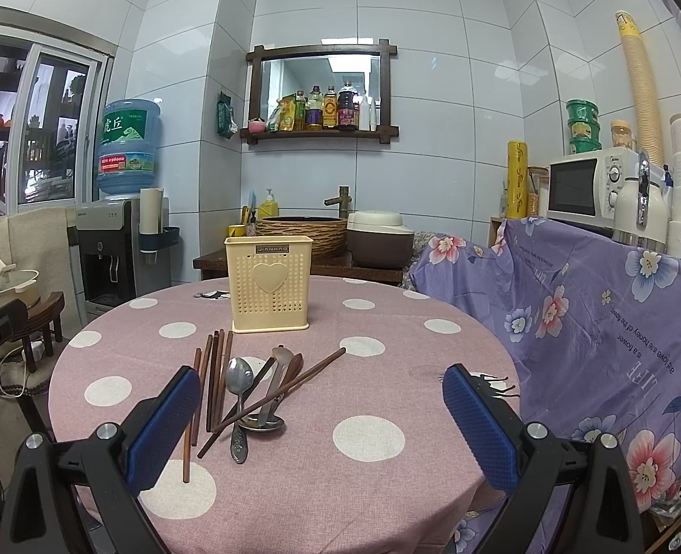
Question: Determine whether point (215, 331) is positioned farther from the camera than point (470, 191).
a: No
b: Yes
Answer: a: No

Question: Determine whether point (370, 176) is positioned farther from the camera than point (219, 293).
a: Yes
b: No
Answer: a: Yes

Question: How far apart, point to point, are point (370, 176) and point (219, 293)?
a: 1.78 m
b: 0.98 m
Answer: b: 0.98 m

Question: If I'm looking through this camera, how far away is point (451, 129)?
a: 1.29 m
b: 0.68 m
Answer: a: 1.29 m

